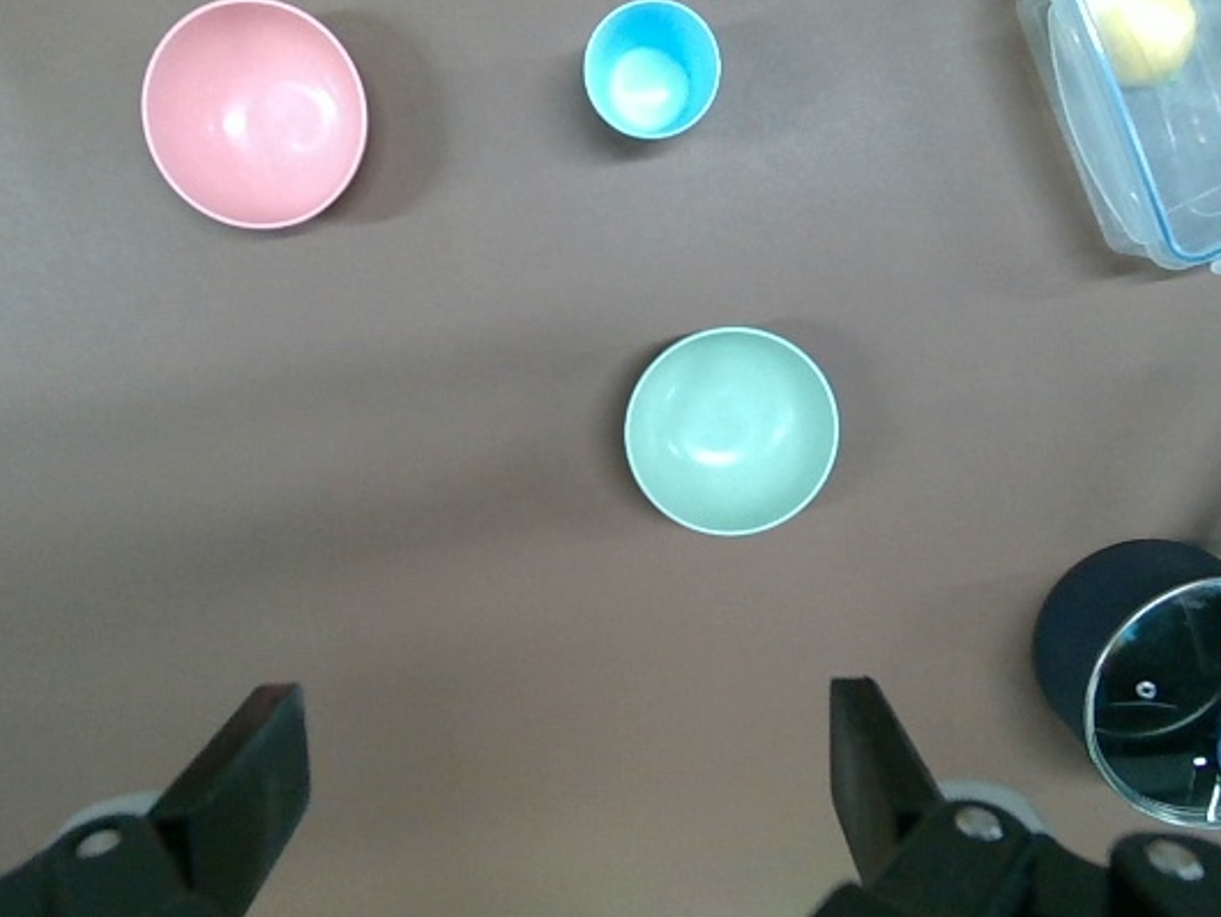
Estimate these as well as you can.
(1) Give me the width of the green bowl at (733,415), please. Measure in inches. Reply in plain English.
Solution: Somewhere near 5.5 inches.
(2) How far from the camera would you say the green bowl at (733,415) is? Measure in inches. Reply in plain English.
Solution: 24.0 inches.
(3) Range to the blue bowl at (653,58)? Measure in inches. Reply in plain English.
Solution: Looks like 22.3 inches.
